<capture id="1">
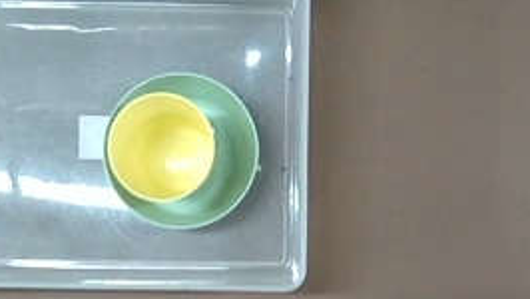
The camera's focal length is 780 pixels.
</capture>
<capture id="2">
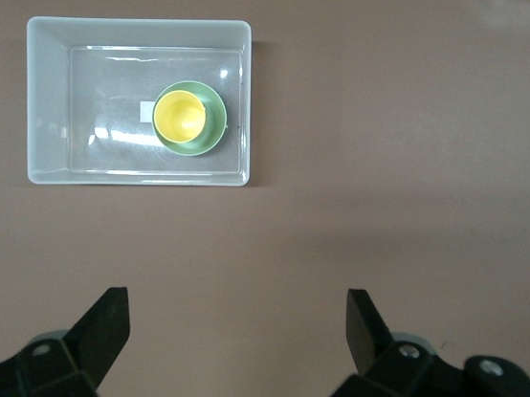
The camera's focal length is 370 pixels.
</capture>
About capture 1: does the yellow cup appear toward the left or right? Left.
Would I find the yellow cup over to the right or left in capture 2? Left.
